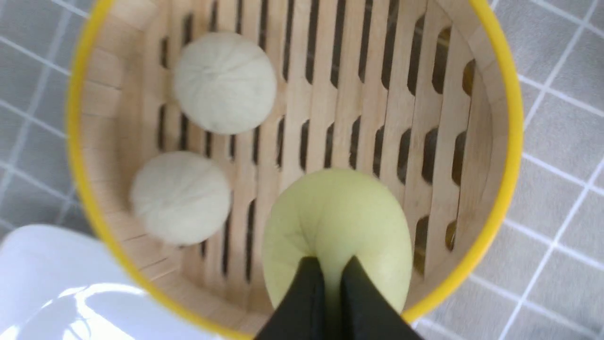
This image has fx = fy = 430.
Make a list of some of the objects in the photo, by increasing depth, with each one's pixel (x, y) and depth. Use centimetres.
1. white dough ball: [224, 83]; 23.1 cm
2. round bamboo steamer basket: [422, 97]; 23.1 cm
3. white dough ball: [179, 198]; 23.3 cm
4. white plate: [56, 283]; 30.0 cm

